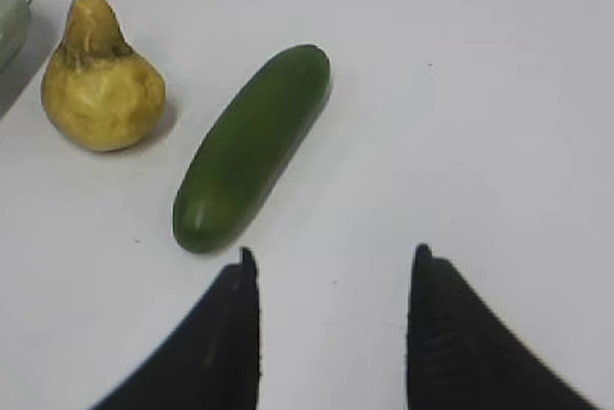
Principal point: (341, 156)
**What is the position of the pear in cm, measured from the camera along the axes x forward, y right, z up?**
(42.4, -13.6, 4.2)

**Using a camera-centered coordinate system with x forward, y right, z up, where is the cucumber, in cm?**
(43.0, -5.2, 0.6)

